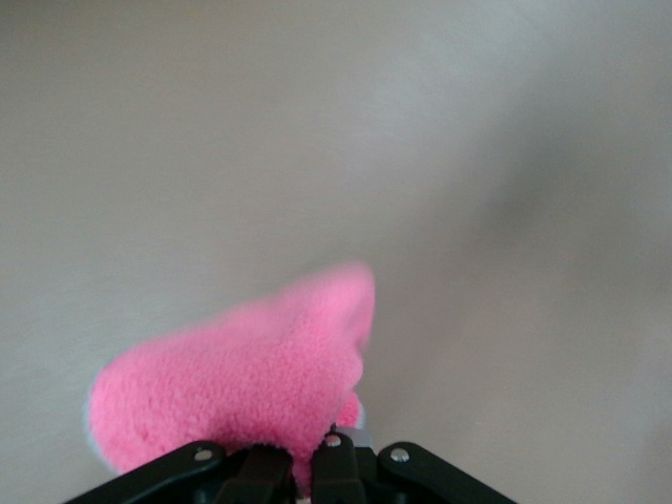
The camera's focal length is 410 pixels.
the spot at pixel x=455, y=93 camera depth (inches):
18.3
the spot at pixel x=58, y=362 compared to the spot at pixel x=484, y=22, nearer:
spot at pixel x=58, y=362
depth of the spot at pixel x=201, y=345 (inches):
5.9
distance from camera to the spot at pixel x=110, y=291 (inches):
11.4
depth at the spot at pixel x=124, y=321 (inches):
11.3
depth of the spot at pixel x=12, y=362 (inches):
10.2
